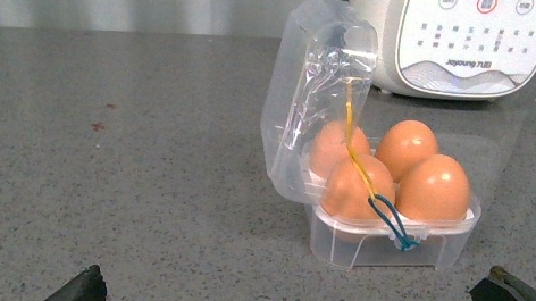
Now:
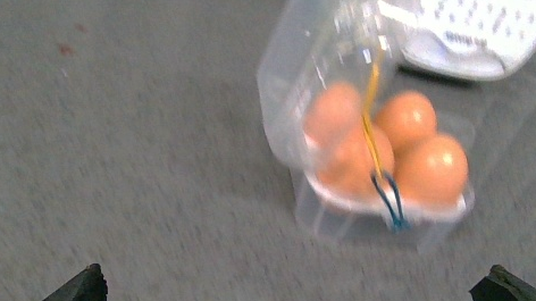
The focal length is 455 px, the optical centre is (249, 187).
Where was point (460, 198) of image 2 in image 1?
[467, 211]
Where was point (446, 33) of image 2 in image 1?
[449, 60]
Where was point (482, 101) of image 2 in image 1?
[502, 118]
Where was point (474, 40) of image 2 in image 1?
[477, 62]
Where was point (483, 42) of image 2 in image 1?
[487, 63]
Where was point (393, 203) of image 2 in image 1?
[394, 223]
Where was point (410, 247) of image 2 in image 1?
[427, 266]
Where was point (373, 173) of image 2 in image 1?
[369, 197]
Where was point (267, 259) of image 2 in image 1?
[285, 290]
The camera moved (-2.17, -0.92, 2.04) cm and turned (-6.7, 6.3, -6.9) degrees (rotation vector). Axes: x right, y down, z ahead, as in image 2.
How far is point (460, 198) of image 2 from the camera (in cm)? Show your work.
Match in image 1: (467, 211)
Lens distortion: small
With the camera's turn undone = (467, 211) rotated by (6.7, -6.3, 6.9) degrees = (407, 180)
Disparity in x = 407 - 460 = -53 px
Pixels from centre = 407 - 249 = 158 px
Depth = (focal length * move right - pixels from centre * move ahead) / disparity = (455 * (-2.17) - 158 * 2.04) / (-53) = (-987.35 - 322.32) / (-53) = -1309.67 / (-53) = 24.7 cm
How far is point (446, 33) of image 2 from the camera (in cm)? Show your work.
Match in image 1: (449, 60)
Lens distortion: small
With the camera's turn undone = (449, 60) rotated by (6.7, -6.3, 6.9) degrees = (415, 30)
Disparity in x = 415 - 446 = -31 px
Pixels from centre = 415 - 249 = 166 px
Depth = (focal length * move right - pixels from centre * move ahead) / disparity = (455 * (-2.17) - 166 * 2.04) / (-31) = (-987.35 - 338.64) / (-31) = -1325.99 / (-31) = 42.8 cm
